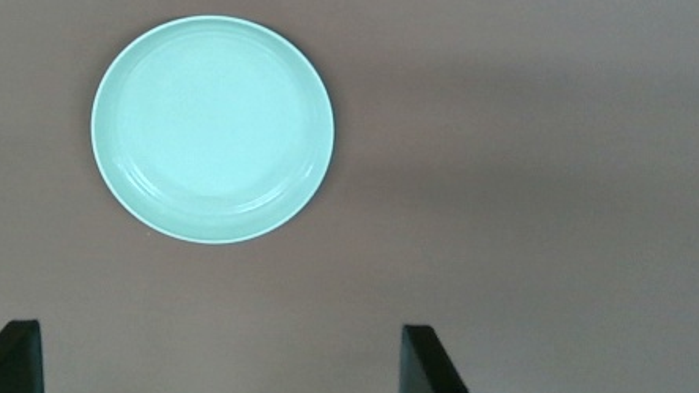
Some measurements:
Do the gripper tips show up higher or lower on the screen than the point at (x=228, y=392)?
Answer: higher
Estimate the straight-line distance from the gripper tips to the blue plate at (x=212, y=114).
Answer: 14.4 inches
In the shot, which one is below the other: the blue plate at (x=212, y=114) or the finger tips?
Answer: the finger tips
